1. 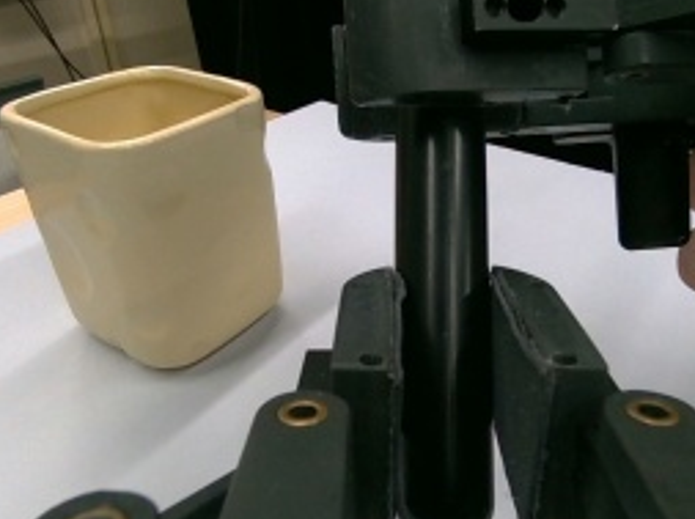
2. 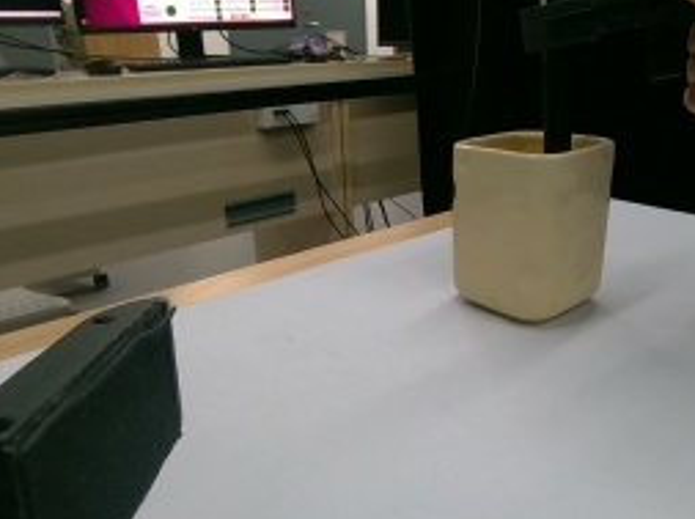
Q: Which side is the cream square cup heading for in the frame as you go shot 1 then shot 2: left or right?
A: right
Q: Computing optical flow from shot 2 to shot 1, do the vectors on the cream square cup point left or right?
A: left
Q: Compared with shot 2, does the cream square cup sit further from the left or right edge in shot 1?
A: right
